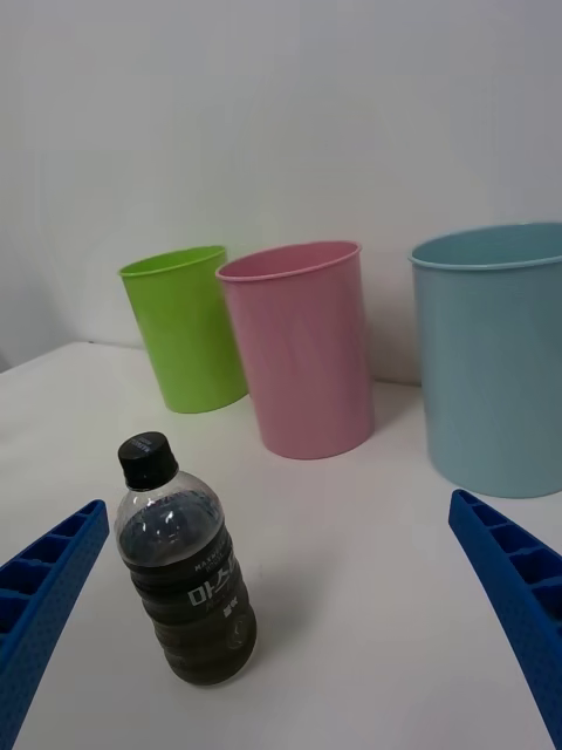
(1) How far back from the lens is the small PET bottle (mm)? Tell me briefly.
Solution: 271mm or so.
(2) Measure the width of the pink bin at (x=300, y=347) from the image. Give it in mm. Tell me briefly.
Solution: 141mm, roughly.
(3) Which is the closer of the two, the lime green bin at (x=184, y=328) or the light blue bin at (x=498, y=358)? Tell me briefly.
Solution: It looks like the light blue bin is nearer.
